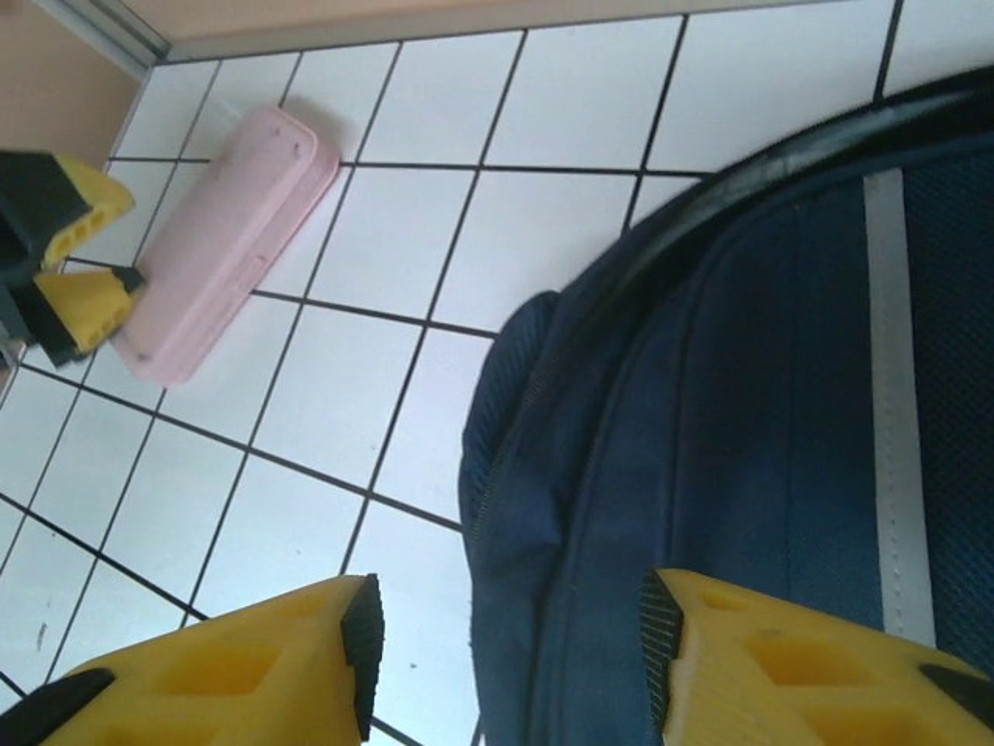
> The pink case at (229,229): left or right of the hand?
1. right 2. left
2. left
> Say the depth of the pink case at (229,229).
1. 25.4 centimeters 2. 41.6 centimeters
2. 41.6 centimeters
